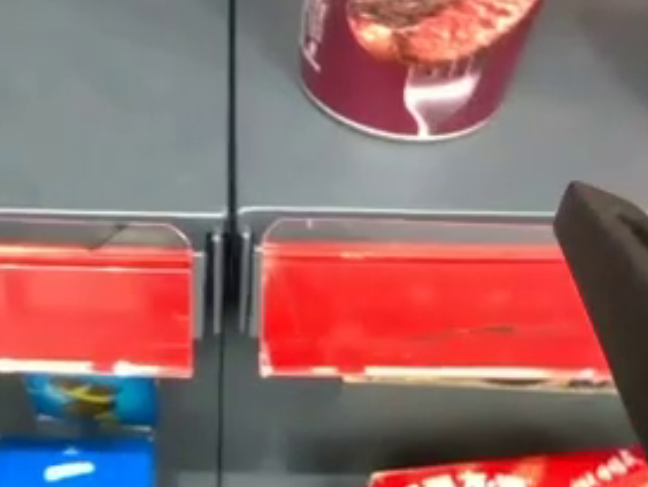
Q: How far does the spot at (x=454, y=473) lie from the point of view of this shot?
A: Close to 47.3 cm.
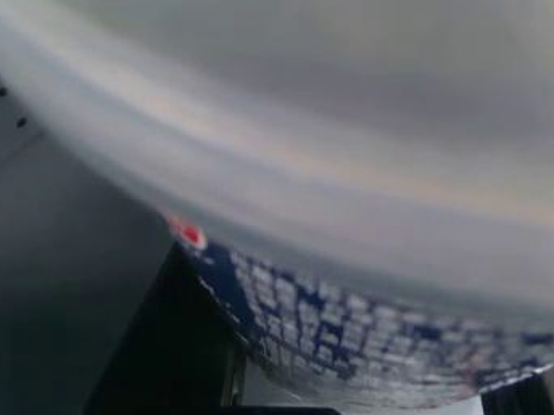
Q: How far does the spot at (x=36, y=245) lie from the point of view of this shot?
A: Close to 25.2 cm.
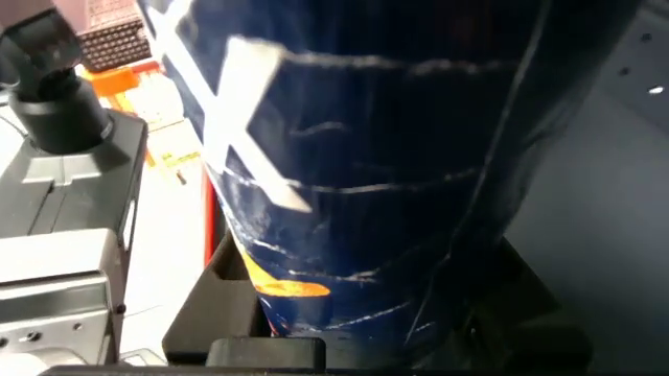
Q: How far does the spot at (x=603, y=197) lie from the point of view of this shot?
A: Close to 19.9 cm.
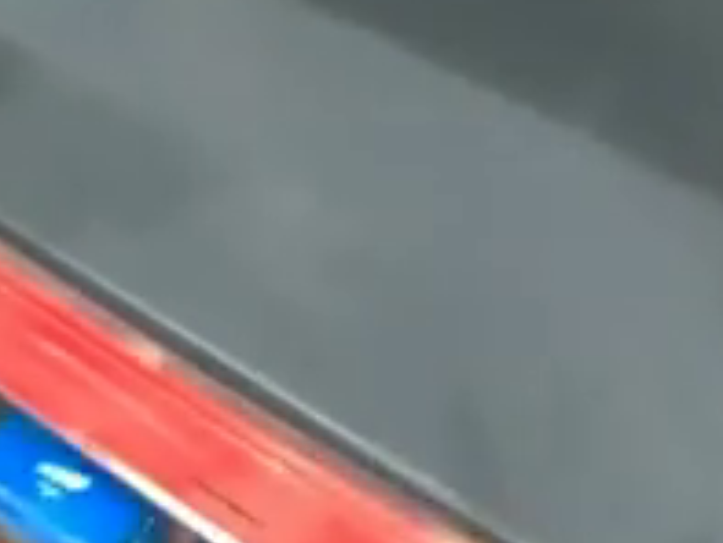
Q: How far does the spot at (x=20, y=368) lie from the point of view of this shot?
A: Close to 34.3 cm.
